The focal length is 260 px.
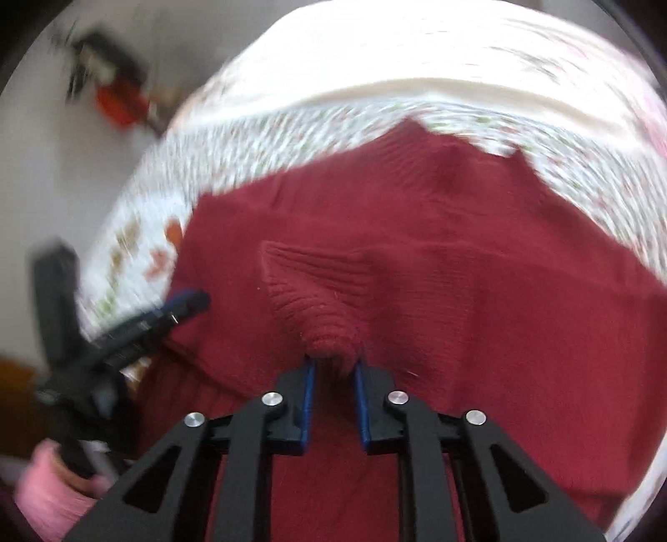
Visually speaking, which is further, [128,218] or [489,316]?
[128,218]

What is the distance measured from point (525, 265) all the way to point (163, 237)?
0.370m

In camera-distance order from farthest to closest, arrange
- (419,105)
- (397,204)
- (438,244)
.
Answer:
(419,105), (397,204), (438,244)

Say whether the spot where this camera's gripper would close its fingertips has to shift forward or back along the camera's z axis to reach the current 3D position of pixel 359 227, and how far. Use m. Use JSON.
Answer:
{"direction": "forward", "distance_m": 0.046}

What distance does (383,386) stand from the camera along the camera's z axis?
88mm

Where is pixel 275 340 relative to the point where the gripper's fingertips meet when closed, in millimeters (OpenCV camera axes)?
(-39, 1, 32)

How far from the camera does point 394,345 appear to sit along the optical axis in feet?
0.443

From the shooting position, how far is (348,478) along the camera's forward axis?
0.120 metres

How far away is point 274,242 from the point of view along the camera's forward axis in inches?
7.32

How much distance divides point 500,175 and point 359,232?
0.127 m

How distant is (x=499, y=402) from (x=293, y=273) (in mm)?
145

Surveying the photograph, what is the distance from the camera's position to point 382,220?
6.84 inches

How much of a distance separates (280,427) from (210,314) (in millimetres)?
144

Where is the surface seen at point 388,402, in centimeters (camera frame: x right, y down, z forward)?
(1.8, 3.9, 7.5)

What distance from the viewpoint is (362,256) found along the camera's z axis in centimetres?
15.7

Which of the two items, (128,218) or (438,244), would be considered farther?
(128,218)

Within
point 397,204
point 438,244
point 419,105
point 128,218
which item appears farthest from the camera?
point 128,218

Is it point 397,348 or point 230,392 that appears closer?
point 397,348

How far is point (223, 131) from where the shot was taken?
1.095 feet

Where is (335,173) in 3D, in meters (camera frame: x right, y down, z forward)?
(0.002, -0.095, 0.206)

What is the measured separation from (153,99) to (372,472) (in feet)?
7.536

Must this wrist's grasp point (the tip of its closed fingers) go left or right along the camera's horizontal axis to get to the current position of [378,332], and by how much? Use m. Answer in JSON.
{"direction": "right", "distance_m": 0.024}

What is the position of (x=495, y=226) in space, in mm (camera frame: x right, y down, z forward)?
(112, -39, 148)

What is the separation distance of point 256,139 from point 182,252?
18.1 cm

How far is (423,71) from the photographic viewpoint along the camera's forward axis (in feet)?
0.776

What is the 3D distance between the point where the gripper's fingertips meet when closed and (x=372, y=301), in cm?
3.7

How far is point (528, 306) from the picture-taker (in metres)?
0.124
